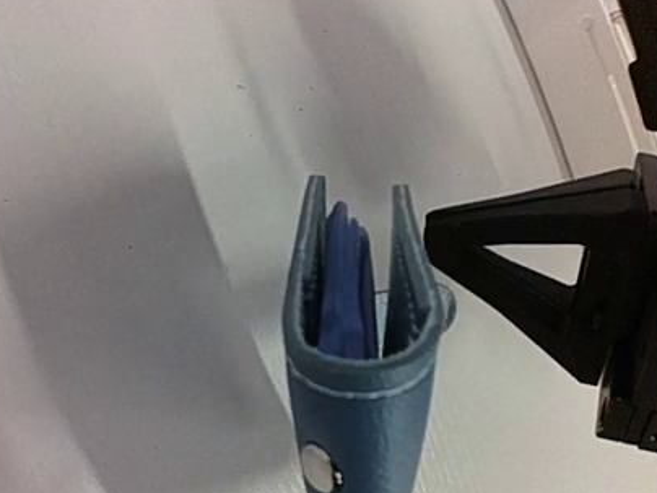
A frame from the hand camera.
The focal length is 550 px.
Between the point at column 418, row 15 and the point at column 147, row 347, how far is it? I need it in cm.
Estimated: 19.5cm.

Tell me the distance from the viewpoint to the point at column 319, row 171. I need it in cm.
Its depth is about 20.5cm.

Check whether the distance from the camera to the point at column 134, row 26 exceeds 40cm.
no

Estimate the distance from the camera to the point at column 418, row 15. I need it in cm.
Close to 25.2cm.

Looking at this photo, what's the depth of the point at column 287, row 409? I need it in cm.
Approximately 18.2cm.

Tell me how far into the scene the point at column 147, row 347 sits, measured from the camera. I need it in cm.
16.0cm from the camera.

